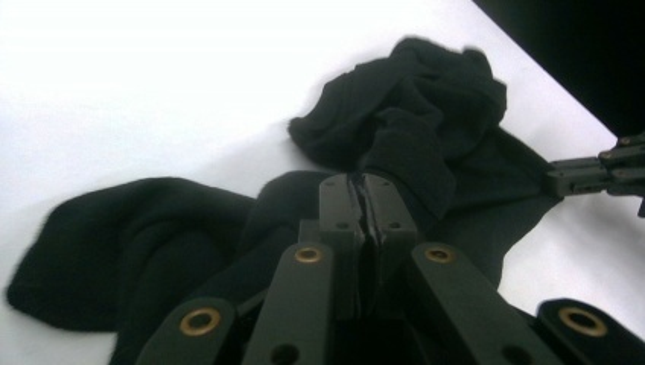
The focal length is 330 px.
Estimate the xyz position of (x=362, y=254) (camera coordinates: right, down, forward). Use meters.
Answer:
(0.011, 0.019, 0.088)

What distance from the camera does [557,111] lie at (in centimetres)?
39.6

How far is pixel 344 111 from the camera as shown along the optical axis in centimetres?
21.5

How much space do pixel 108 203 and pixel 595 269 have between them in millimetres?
358

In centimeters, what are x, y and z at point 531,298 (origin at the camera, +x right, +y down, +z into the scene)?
(14.8, 8.3, 23.3)

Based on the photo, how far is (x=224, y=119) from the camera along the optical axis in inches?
8.05

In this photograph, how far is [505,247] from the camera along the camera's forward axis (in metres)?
0.243

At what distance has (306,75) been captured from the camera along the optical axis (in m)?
0.253

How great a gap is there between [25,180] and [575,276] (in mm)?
367

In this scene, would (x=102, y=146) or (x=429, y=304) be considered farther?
(x=102, y=146)

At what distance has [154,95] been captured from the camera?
19.4 centimetres

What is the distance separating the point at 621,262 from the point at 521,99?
0.190 meters

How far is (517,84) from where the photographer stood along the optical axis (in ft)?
1.278

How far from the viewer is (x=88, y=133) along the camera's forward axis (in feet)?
0.554

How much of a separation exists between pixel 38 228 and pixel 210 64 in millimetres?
139

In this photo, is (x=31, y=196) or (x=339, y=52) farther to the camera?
(x=339, y=52)

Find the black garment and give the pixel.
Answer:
[411,145]

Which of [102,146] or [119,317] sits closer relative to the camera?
[119,317]
